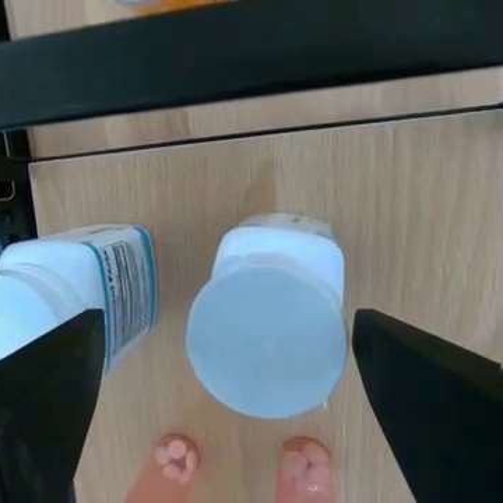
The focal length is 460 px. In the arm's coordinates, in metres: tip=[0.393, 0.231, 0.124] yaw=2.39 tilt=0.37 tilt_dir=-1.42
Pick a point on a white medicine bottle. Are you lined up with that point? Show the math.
White medicine bottle: pixel (263, 336)
Where the gripper would land: (236, 324)
Error right in the image ~ 0.007 m
Error up in the image ~ -0.003 m
Image right, in the arm's axes = (cos(yaw), sin(yaw)) = (cos(2.39), sin(2.39)) = (-0.731, 0.683)
Image up, in the arm's axes = (-sin(yaw), cos(yaw)) = (-0.683, -0.731)
Move = error right * image right + error up * image up = 0.007 * (-0.731, 0.683) + (-0.003) * (-0.683, -0.731) = (-0.003, 0.007) m
New position = tip + move = (0.393, 0.231) + (-0.003, 0.007) = (0.390, 0.238) m
Length of the move = sqrt((-0.003)**2 + 0.007**2) = 0.008 m
Lined up (within 0.02 m)? 0.008 < 0.02, so yes
